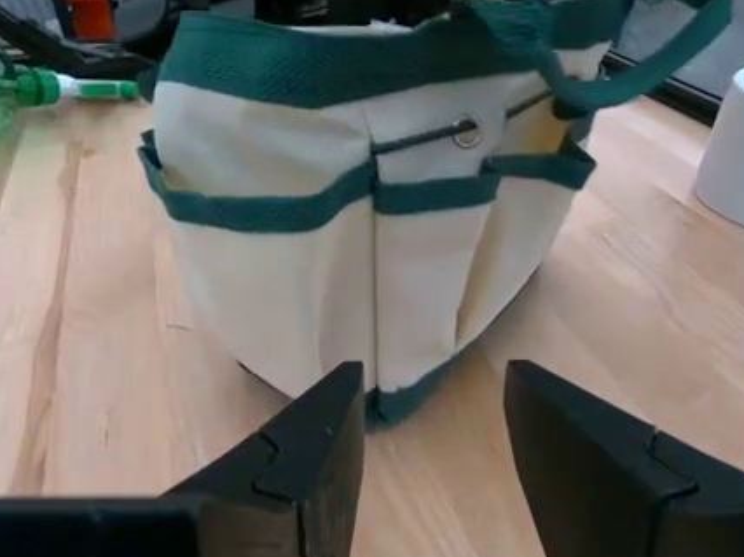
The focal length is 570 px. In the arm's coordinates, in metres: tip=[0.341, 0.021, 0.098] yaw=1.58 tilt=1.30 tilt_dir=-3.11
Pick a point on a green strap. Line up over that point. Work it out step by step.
Green strap: pixel (521, 21)
Where the gripper would land: below the image
Offset right in the image: about 0.027 m
Offset up in the image: about 0.074 m
Image right, in the arm's axes = (cos(yaw), sin(yaw)) = (cos(1.58), sin(1.58)) = (-0.009, 1.000)
Image up, in the arm's axes = (-sin(yaw), cos(yaw)) = (-1.000, -0.009)
Move = offset right * image right + offset up * image up = 0.027 * (-0.009, 1.000) + 0.074 * (-1.000, -0.009) = (-0.074, 0.026) m
Target = tip + move = (0.341, 0.021) + (-0.074, 0.026) = (0.267, 0.047) m
Length of the move = sqrt((-0.074)^2 + 0.026^2) = 0.078 m
Lined up to begin with (within 0.02 m)? 0.078 >= 0.02, so no
